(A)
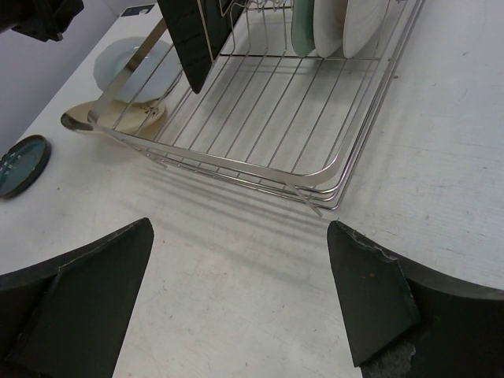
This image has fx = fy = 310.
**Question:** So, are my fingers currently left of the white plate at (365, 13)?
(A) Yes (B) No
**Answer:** A

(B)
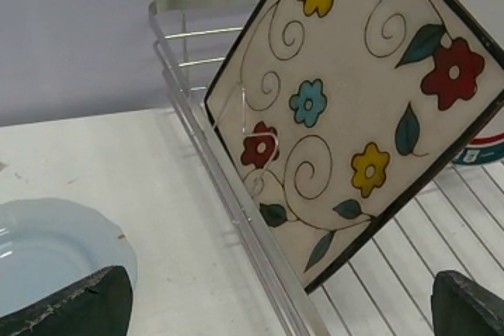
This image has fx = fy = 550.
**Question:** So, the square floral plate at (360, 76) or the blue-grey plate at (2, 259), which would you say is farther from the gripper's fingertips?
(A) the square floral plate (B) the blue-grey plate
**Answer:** B

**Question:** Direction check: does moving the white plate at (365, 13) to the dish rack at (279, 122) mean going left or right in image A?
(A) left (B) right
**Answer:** A

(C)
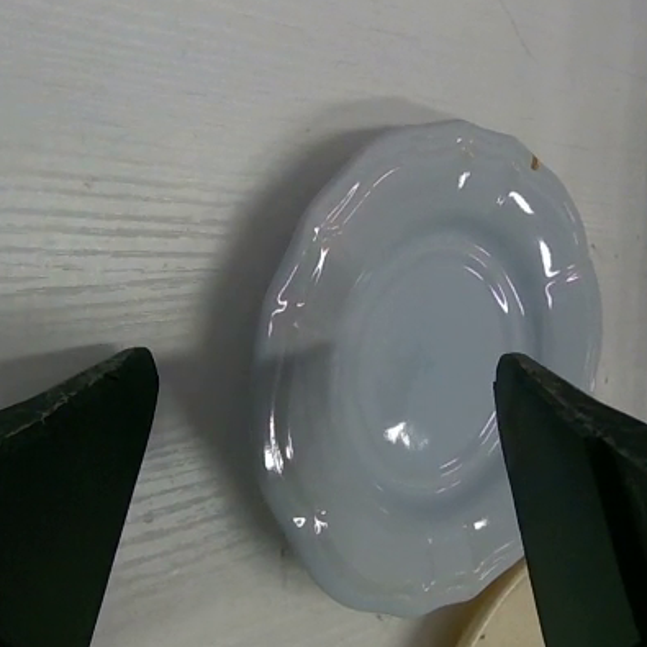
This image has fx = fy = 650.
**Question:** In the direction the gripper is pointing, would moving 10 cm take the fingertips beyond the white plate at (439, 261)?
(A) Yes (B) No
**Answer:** A

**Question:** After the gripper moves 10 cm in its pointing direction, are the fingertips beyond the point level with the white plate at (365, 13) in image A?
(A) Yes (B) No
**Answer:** B

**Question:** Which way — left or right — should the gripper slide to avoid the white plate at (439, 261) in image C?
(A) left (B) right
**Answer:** A

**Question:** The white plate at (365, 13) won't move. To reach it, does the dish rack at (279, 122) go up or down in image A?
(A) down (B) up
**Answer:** B

